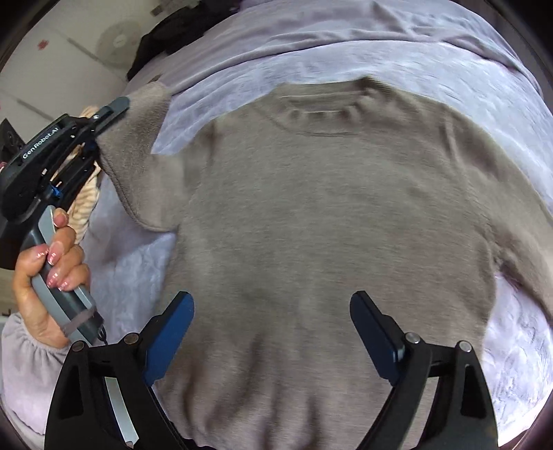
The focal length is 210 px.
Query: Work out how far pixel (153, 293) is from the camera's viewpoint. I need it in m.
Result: ~0.287 m.
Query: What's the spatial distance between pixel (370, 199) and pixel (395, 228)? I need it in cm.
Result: ~4.1 cm.
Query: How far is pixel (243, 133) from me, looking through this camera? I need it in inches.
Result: ~10.8 in.
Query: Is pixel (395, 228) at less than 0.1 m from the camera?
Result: No.
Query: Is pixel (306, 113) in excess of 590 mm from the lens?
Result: No.
